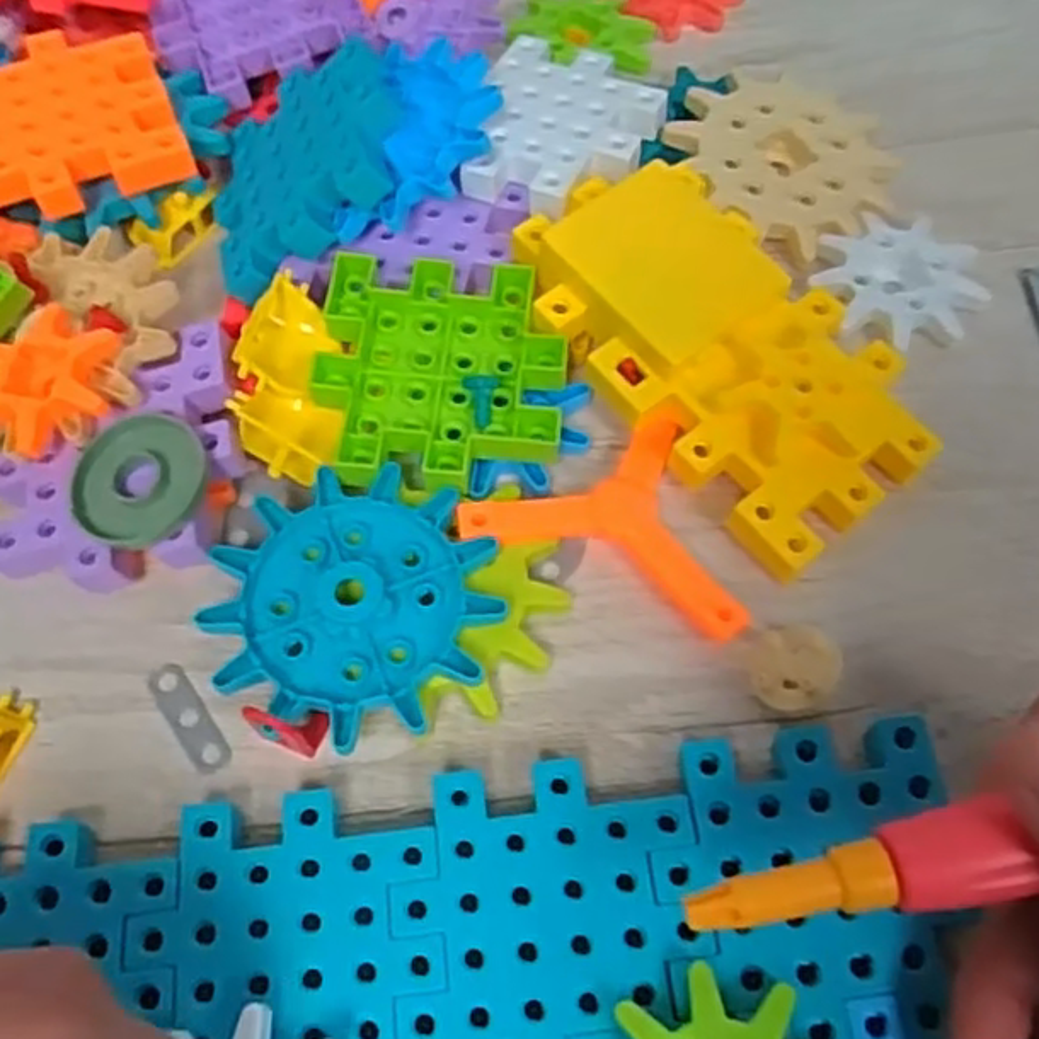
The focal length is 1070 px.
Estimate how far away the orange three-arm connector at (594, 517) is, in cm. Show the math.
Edge pixels: (458, 536), (680, 428)
True size ~ 6.8 cm
Apparent size = sqrt((680 - 458)**2 + (536 - 428)**2) = 247 px
Depth = focal length * true size / apparent size = 1070 * 6.8 / 247 = 29.5 cm
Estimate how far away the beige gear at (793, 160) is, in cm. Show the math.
Edge pixels: (690, 88), (862, 223)
True size ~ 7.2 cm
Apparent size = sqrt((862 - 690)**2 + (223 - 88)**2) = 219 px
Depth = focal length * true size / apparent size = 1070 * 7.2 / 219 = 35.2 cm
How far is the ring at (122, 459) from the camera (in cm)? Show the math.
Edge pixels: (71, 481), (208, 481)
True size ~ 3.6 cm
Apparent size = 208 - 71 = 137 px
Depth = focal length * true size / apparent size = 1070 * 3.6 / 137 = 28.1 cm
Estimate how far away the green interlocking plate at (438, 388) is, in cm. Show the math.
Edge pixels: (312, 372), (568, 372)
True size ~ 7.4 cm
Apparent size = 568 - 312 = 256 px
Depth = focal length * true size / apparent size = 1070 * 7.4 / 256 = 30.9 cm
